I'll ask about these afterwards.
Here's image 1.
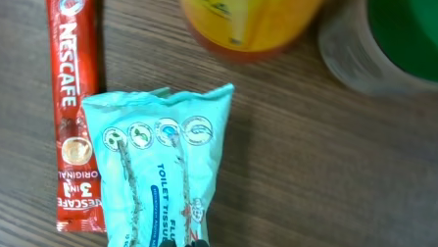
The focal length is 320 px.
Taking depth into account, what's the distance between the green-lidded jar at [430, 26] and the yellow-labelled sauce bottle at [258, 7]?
Approximately 5.3 centimetres

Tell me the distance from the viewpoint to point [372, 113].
Approximately 18.9 centimetres

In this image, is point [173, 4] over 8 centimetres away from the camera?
Yes

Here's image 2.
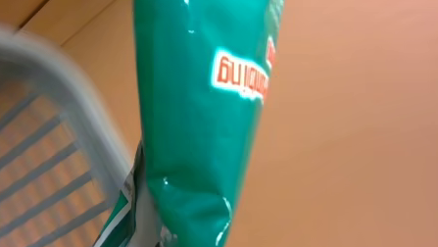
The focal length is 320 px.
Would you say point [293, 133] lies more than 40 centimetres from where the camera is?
Yes

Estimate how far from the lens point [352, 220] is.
Approximately 53.7 centimetres

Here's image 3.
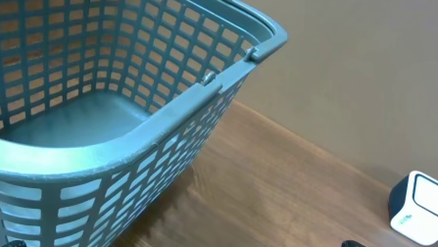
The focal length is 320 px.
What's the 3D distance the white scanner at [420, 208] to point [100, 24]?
Approximately 69.1 centimetres

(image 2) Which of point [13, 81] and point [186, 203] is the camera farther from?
Point [13, 81]

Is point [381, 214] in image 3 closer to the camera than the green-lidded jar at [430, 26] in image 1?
No

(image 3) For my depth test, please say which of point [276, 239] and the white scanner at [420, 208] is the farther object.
The white scanner at [420, 208]

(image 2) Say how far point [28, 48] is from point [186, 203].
Approximately 27.1 centimetres

